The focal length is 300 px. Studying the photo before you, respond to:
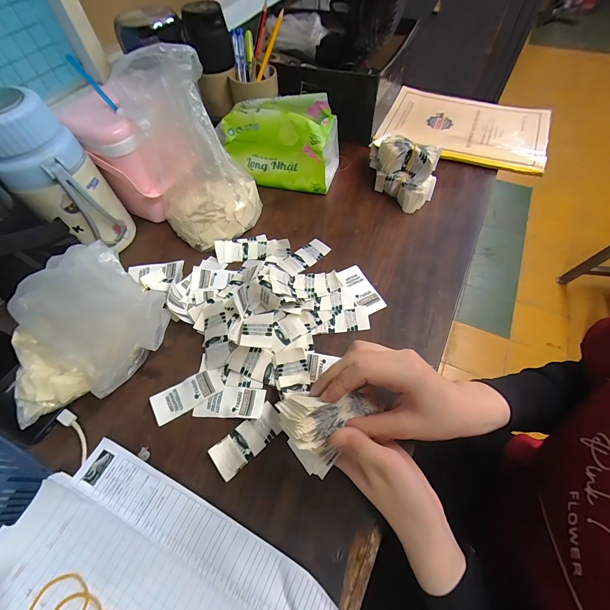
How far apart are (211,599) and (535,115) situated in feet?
2.818

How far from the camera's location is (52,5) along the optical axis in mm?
369

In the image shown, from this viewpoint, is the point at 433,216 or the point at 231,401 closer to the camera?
the point at 231,401

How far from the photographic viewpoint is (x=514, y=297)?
4.052ft

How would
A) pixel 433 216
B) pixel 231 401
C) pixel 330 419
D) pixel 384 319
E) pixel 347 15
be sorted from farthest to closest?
1. pixel 347 15
2. pixel 433 216
3. pixel 384 319
4. pixel 231 401
5. pixel 330 419

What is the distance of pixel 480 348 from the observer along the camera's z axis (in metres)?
1.119

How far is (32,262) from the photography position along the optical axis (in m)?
0.328

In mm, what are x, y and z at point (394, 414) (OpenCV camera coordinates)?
(74, 90, 246)

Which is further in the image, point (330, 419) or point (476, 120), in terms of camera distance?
point (476, 120)

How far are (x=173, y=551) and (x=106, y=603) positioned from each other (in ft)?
0.172

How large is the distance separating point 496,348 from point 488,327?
0.400ft

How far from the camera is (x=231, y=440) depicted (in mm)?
310

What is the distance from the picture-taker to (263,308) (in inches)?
15.10

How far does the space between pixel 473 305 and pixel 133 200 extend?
1.247m

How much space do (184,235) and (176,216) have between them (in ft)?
0.093

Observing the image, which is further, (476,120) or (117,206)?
(476,120)

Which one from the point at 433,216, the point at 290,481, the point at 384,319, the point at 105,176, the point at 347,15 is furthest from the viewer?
the point at 347,15

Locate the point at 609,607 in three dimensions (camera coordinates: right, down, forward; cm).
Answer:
(19.1, 19.0, 18.8)

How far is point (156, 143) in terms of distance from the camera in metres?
0.402

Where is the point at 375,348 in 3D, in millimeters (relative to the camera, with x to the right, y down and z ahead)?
(62, 39, 266)

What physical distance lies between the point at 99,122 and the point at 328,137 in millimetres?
303

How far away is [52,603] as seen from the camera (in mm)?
227

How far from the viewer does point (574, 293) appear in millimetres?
1190
